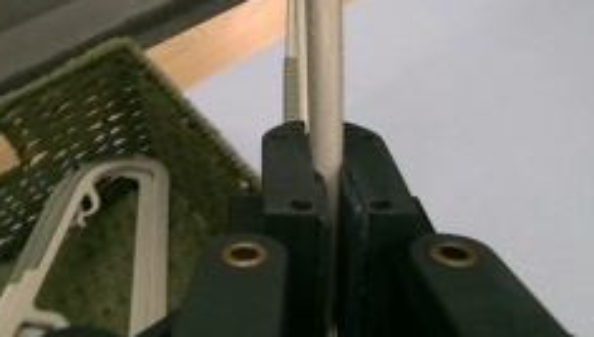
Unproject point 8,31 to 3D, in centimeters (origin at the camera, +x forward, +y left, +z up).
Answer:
(147.9, 82.0, 39.0)

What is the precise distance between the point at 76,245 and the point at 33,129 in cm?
9.0

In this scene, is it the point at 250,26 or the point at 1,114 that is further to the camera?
the point at 250,26

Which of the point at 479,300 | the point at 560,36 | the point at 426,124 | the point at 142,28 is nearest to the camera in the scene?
the point at 479,300

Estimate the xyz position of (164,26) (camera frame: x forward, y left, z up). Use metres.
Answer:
(1.505, 0.374, 0.403)

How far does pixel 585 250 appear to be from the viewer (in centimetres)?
38.0

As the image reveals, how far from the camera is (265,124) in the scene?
1.477ft

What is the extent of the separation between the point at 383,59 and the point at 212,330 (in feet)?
1.536

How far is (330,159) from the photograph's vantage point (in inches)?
3.64

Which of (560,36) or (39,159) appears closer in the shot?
(39,159)

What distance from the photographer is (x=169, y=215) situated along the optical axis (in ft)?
1.259

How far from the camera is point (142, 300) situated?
13.23 inches

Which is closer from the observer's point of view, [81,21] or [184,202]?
[184,202]

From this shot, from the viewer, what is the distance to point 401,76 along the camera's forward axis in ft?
1.606

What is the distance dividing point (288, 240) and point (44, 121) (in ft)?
0.946

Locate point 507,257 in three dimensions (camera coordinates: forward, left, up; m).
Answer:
(0.376, -0.139, -0.059)

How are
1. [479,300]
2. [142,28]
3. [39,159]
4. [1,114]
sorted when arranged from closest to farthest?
[479,300], [1,114], [39,159], [142,28]

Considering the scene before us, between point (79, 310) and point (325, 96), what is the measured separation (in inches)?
11.97

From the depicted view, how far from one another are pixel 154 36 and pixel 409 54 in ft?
3.679

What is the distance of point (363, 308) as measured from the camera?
0.084m

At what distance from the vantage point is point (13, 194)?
0.341 metres

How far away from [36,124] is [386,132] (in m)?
0.262

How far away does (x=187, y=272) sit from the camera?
359mm
